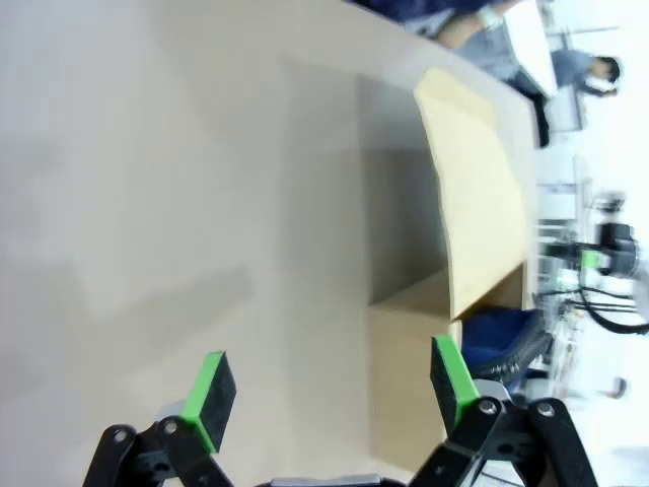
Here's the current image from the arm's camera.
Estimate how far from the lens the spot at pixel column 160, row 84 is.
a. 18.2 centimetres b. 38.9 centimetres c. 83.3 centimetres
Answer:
a. 18.2 centimetres
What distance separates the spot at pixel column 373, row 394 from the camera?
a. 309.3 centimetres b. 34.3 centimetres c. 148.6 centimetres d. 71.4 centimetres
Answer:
b. 34.3 centimetres
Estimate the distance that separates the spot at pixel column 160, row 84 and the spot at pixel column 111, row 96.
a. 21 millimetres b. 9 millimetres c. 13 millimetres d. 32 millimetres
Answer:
d. 32 millimetres
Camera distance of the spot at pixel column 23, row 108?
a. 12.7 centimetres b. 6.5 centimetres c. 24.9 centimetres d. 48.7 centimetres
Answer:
a. 12.7 centimetres
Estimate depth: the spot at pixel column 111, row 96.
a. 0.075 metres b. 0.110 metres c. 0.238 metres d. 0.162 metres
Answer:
d. 0.162 metres
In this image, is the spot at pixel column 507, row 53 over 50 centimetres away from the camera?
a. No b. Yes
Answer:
b. Yes
